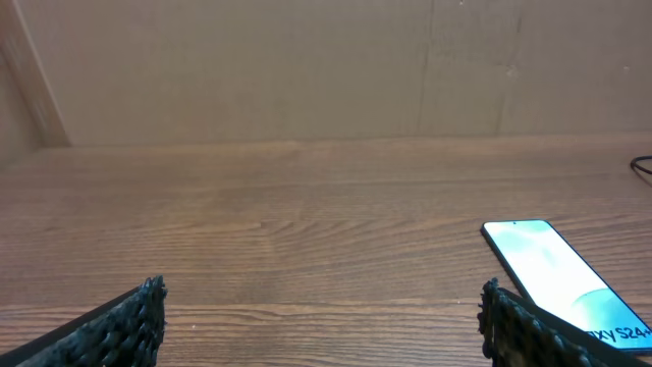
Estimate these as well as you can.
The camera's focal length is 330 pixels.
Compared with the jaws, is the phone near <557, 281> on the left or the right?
right
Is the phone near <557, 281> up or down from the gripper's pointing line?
down
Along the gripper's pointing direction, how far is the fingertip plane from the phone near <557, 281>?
around 15.9 centimeters
